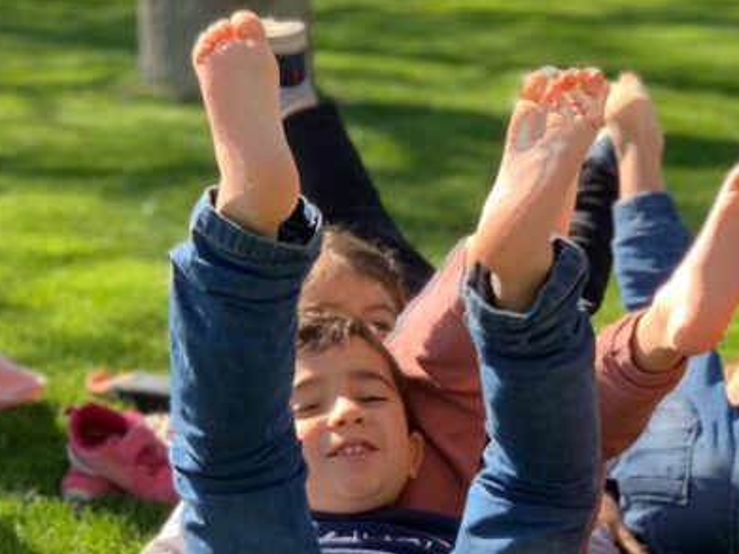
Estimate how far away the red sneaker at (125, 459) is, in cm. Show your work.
Opposite edges: (61, 483), (173, 483)
Physical span across the view: about 25.2 cm
Apparent span = 173 - 61 = 112 px
Focal length: about 1930 px
Depth = focal length * physical span / apparent span = 1930 * 25.2 / 112 = 434.2 cm
